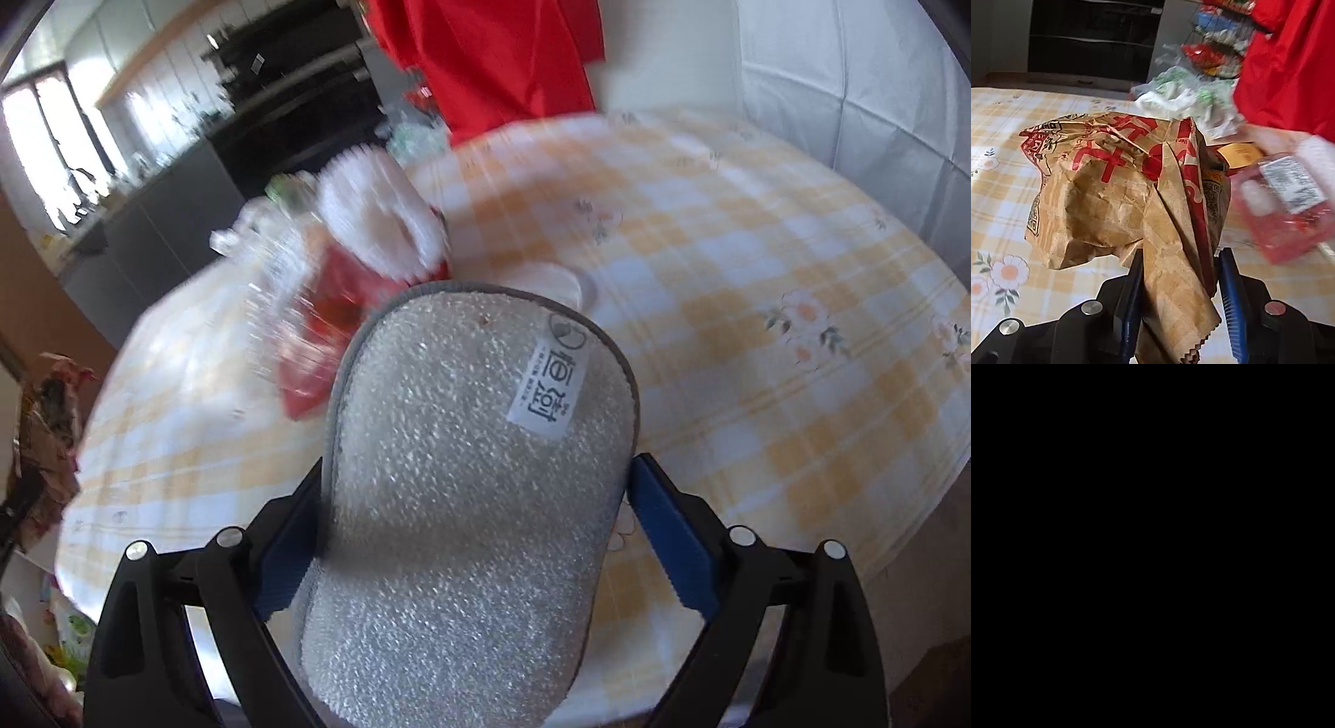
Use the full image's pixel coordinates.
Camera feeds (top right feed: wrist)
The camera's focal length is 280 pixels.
Looking through the camera, the crumpled brown paper bag at pixel column 1134, row 209 is about 124 millimeters away.
Measured in 3D, the distance from the pink plastic tray at pixel column 1288, row 209 to the surface at column 1148, row 283 is 262 millimeters.
The real-world distance between the dark red packet at pixel column 1241, row 154 and the crumpled brown paper bag at pixel column 1134, row 209 is approximately 327 millimeters.
The camera depth at the dark red packet at pixel column 1241, row 154 is 414 millimeters.
The distance from the camera to the surface at column 1046, row 226 is 139 millimeters.
In this photo, of the pink plastic tray at pixel column 1288, row 209 and the surface at column 976, row 310, the one closer to the camera is the surface at column 976, row 310.
